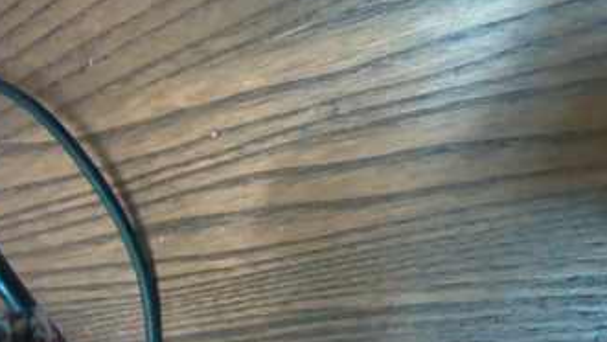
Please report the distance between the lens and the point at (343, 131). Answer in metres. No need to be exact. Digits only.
0.15
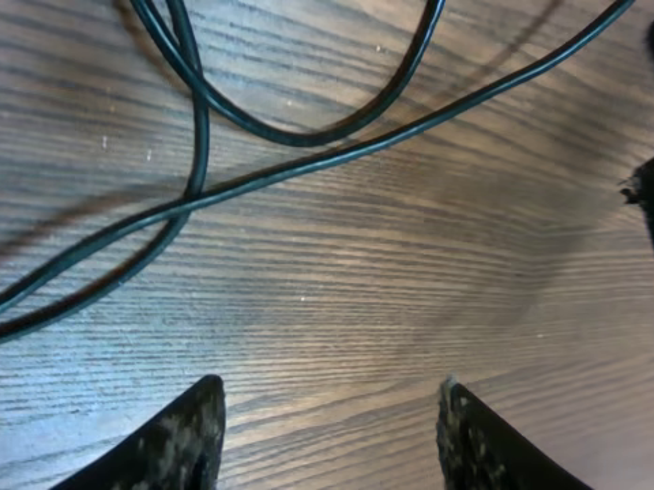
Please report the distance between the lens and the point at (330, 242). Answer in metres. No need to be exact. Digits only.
0.18
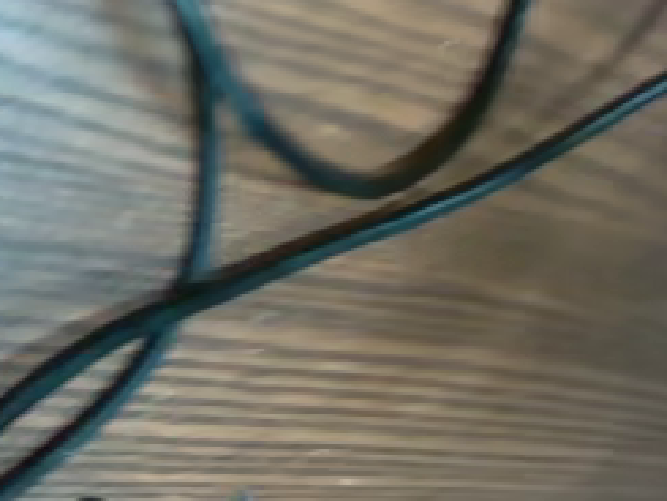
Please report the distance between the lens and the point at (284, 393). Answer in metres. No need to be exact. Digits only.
0.19
